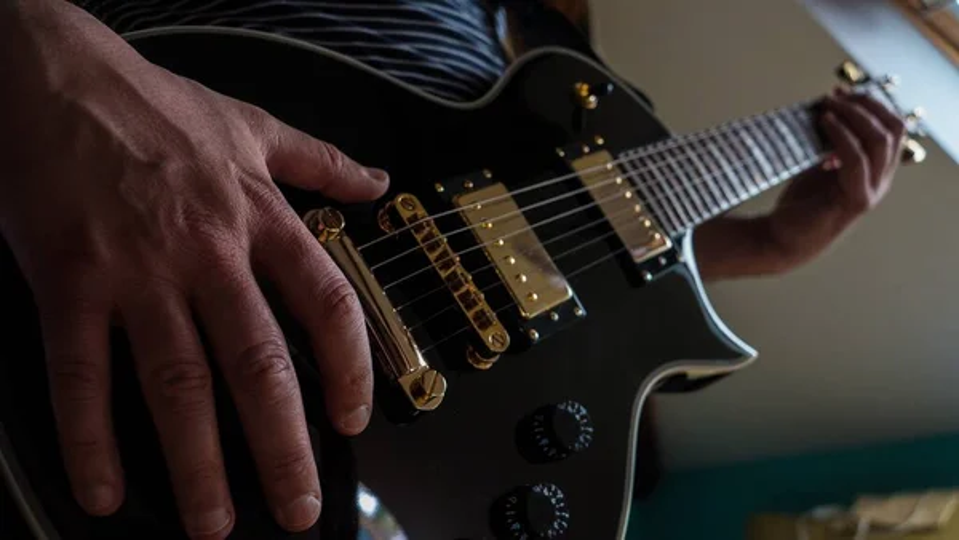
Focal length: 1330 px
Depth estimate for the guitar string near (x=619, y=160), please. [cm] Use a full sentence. The guitar string near (x=619, y=160) appears at a camera distance of 82.1 centimetres.
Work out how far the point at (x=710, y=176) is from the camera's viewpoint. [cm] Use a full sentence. The distance between the lens and the point at (x=710, y=176) is 87.4 centimetres.
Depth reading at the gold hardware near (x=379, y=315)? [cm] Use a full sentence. The z-distance from the camera to the gold hardware near (x=379, y=315) is 64.5 centimetres.
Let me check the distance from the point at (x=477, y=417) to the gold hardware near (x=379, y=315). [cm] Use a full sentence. The distance of the point at (x=477, y=417) from the gold hardware near (x=379, y=315) is about 7.4 centimetres.
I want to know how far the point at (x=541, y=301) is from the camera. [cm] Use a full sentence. Along the camera's viewing axis, the point at (x=541, y=301) is 71.4 centimetres out.
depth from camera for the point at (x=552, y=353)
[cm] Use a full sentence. The point at (x=552, y=353) appears at a camera distance of 71.5 centimetres.
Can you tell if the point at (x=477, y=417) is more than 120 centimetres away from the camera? no
